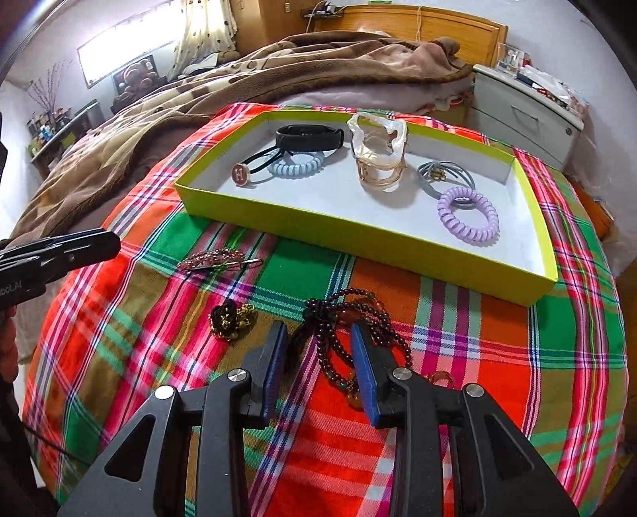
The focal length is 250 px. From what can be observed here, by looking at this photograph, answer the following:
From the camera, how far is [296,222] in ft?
0.465

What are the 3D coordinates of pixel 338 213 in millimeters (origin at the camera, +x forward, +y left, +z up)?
(169, -15, 38)

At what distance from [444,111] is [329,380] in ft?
2.765

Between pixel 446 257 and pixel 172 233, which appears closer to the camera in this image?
pixel 446 257

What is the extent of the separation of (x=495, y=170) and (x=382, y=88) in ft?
1.394

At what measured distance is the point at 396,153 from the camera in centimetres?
15.7

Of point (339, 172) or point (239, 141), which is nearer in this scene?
point (339, 172)

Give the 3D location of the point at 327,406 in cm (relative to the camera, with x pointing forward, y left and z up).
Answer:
(10.3, -0.5, -6.6)

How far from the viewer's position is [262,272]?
0.490 feet

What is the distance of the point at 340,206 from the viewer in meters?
0.173

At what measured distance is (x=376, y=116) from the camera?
0.628ft

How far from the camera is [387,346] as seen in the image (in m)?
0.117

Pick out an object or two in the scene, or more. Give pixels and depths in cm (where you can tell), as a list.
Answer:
- yellow-green tray (303, 215): 13.3 cm
- plaid cloth (497, 358): 10.5 cm
- pink rhinestone clip (215, 257): 16.0 cm
- dark beaded bracelet (350, 330)
- purple coil tie (467, 215)
- pale blue coil tie (297, 165)

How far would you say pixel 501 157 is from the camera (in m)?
0.169

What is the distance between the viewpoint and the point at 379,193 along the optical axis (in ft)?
0.585

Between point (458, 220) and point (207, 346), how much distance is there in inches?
7.09

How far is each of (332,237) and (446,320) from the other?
0.082 metres

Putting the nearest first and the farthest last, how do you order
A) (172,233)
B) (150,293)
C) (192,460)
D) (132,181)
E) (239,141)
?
(192,460)
(150,293)
(172,233)
(239,141)
(132,181)
